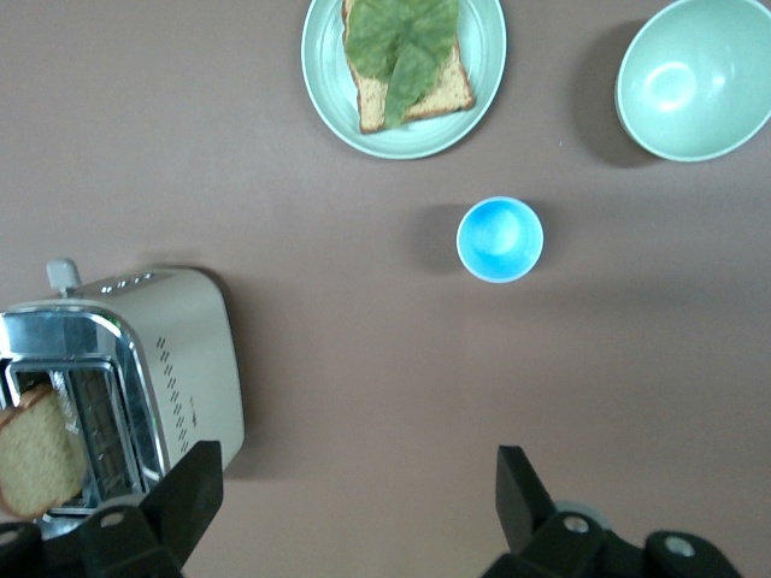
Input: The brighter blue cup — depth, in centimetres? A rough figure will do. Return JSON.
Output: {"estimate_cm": 50}
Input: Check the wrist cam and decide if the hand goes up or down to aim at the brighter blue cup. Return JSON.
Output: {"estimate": "up"}
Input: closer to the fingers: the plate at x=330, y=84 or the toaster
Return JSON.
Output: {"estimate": "toaster"}
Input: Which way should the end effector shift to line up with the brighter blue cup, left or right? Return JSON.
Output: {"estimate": "right"}
